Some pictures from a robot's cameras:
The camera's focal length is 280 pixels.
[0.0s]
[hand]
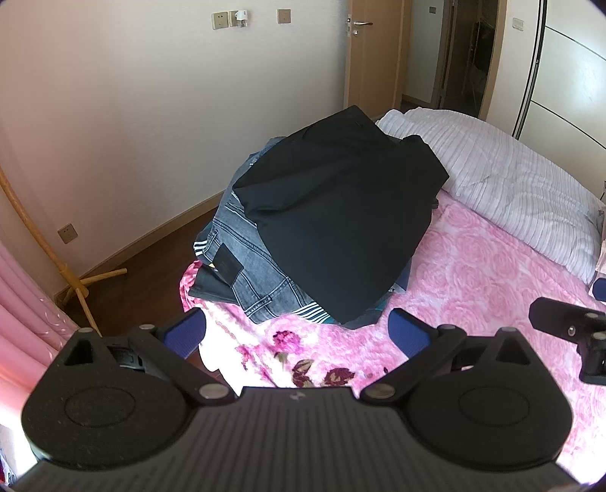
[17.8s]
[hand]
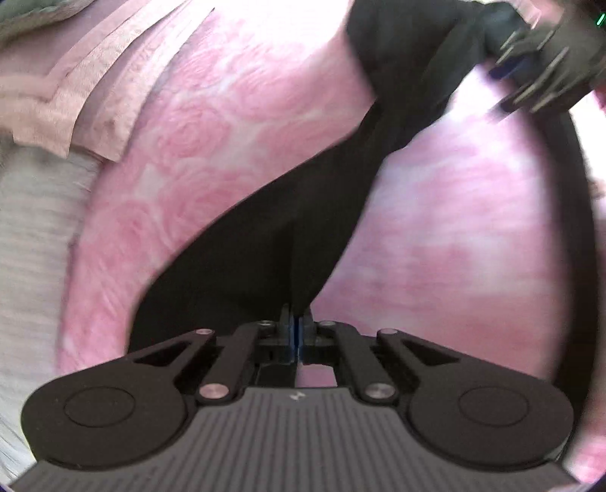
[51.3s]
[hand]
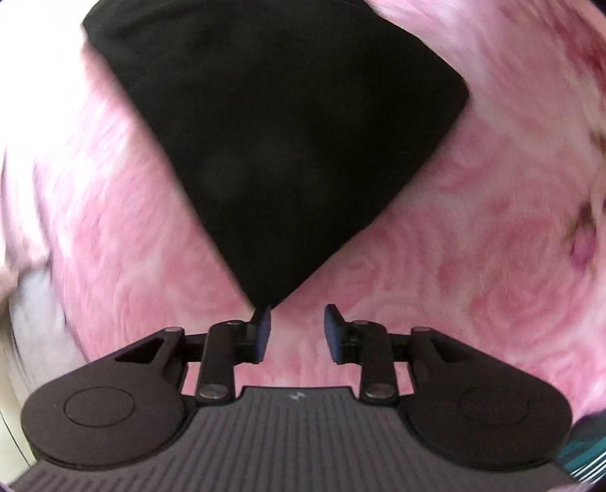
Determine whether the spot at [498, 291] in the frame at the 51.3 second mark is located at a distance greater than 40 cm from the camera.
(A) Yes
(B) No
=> (B)
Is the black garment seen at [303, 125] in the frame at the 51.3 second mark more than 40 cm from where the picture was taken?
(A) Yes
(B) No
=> (B)
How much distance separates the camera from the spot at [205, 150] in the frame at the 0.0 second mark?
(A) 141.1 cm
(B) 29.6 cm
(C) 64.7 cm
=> (A)
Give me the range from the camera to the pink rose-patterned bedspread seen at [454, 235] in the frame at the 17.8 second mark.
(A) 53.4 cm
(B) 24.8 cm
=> (B)
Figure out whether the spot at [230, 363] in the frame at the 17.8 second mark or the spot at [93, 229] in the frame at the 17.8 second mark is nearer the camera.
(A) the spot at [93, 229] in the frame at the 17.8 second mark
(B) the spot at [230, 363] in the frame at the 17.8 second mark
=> (B)
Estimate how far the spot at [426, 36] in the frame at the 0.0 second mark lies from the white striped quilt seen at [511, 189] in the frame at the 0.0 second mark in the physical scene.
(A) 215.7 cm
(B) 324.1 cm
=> (B)
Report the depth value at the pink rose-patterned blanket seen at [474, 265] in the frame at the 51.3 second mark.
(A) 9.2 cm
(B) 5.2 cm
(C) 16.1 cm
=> (C)
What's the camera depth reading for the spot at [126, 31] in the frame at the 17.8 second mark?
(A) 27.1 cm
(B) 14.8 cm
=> (A)
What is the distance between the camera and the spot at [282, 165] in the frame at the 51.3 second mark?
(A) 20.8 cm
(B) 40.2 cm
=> (A)
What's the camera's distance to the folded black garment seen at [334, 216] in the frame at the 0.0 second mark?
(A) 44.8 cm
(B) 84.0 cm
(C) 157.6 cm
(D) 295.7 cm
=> (A)
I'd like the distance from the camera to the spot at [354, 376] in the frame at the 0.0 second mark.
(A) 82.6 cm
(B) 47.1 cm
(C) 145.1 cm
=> (B)
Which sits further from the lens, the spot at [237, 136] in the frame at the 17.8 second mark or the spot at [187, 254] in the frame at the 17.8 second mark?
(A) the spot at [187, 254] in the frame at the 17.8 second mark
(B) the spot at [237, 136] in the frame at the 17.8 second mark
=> (B)
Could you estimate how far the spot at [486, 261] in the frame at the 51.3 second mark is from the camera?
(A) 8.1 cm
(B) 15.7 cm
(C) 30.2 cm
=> (B)
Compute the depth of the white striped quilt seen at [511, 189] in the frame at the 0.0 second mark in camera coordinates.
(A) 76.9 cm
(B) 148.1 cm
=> (A)
